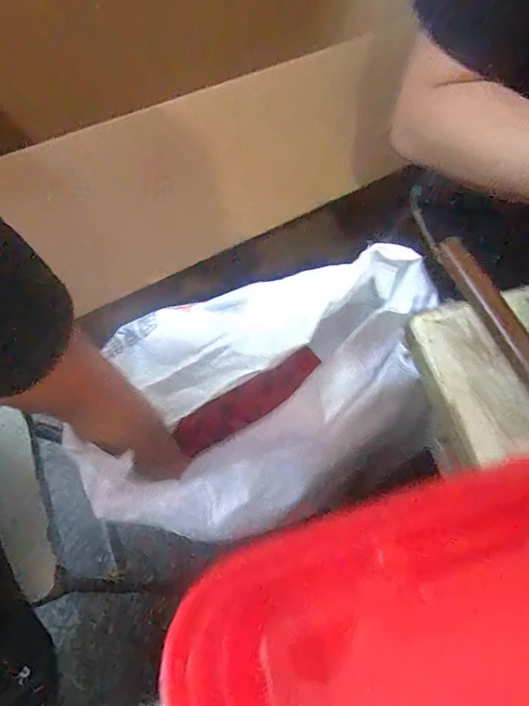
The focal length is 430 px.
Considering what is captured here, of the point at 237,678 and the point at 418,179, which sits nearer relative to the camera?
the point at 237,678

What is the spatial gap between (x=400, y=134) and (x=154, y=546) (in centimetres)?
61.8

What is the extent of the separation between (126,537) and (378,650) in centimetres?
41.0

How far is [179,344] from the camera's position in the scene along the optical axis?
523mm

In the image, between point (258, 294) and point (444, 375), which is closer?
point (444, 375)

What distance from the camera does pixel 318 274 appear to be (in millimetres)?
477

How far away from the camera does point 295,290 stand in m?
0.48

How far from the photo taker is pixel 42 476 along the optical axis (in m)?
0.52

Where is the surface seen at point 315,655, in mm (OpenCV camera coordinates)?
(21, 124, 178)

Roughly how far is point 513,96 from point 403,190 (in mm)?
274

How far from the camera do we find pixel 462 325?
1.180 feet

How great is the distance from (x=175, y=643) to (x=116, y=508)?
23.7 cm

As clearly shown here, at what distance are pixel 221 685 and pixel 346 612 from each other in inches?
2.24

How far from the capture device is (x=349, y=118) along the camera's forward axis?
62.9 centimetres

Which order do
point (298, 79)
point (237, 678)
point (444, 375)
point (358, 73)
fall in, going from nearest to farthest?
point (237, 678), point (444, 375), point (358, 73), point (298, 79)

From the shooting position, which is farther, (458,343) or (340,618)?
(458,343)

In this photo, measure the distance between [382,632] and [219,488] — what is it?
0.700ft

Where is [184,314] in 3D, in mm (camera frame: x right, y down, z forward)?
(-95, -46, 511)

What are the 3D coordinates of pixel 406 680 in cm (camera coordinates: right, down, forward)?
(5.8, 13.3, 17.6)

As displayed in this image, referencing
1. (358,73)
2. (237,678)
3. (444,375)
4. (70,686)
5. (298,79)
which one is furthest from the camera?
(298,79)

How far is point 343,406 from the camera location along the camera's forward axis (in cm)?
38.0

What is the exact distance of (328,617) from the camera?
18.1cm

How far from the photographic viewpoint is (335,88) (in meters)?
0.60
